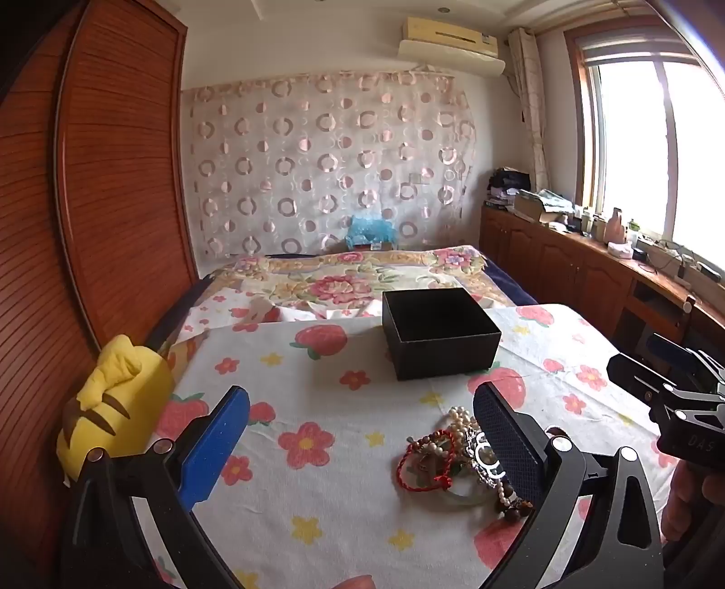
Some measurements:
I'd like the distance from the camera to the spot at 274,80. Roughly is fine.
1.5 meters.
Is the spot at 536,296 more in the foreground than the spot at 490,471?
No.
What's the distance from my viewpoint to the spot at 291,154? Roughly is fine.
1.8 meters.
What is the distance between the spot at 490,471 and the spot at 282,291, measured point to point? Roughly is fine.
1.1 meters.
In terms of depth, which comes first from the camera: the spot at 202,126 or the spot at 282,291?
The spot at 282,291.
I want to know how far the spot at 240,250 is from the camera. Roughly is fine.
2.1 meters.
